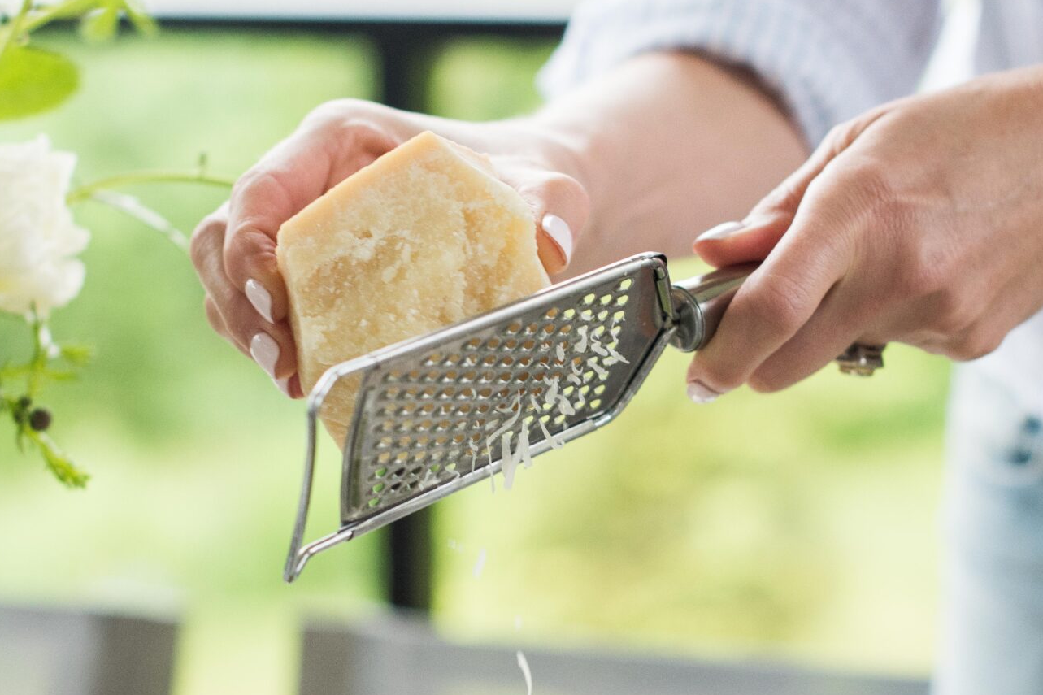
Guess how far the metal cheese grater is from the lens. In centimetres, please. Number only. 73.4
